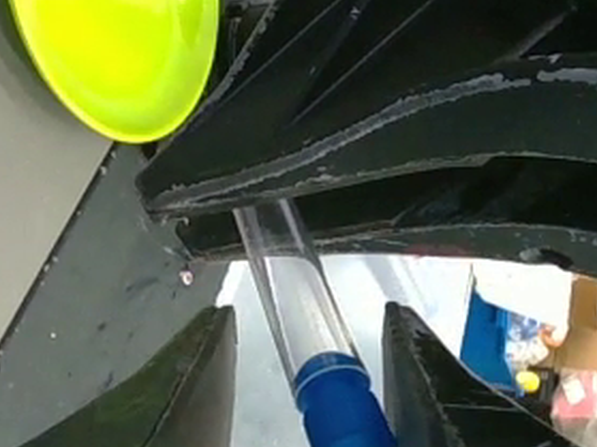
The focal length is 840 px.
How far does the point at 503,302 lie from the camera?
1.042 metres

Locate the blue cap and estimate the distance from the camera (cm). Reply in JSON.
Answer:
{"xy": [347, 424], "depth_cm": 12.3}

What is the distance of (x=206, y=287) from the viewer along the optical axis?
0.446 meters

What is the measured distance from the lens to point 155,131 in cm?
38.1

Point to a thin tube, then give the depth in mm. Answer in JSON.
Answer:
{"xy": [289, 294], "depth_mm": 145}

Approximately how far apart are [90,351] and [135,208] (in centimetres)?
7.1

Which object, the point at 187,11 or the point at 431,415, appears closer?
the point at 431,415

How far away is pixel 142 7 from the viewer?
392mm

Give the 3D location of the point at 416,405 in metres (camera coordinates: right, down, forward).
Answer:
(0.014, 0.021, 0.097)

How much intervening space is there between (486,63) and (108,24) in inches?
10.62

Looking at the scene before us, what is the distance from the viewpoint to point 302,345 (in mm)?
135

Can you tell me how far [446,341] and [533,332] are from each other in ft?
7.726

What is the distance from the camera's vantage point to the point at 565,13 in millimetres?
123

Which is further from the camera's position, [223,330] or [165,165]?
[165,165]

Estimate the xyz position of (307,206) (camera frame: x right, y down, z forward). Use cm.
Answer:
(0.2, -0.3, 17.1)

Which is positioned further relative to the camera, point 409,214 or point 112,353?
point 112,353

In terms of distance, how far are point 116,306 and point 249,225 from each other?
0.231 meters

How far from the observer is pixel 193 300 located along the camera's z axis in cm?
43.5

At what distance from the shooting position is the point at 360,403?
126 mm
